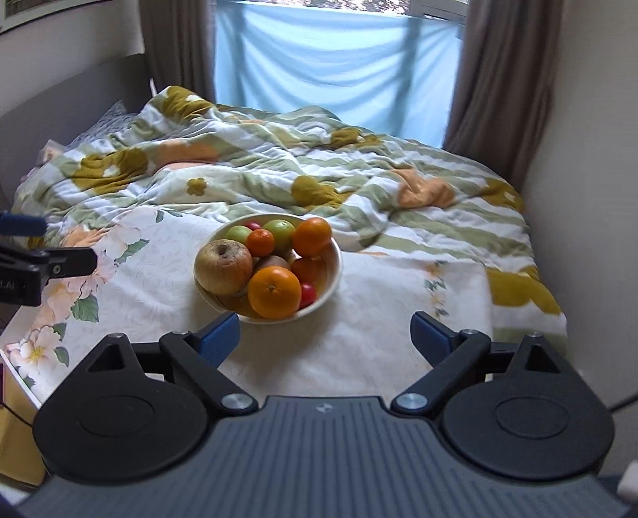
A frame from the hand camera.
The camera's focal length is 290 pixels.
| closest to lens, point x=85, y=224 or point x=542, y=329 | point x=542, y=329 |
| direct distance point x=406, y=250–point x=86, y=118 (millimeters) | 1512 |
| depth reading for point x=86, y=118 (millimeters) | 994 |
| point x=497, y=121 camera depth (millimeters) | 1109 |
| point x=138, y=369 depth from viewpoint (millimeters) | 64 |
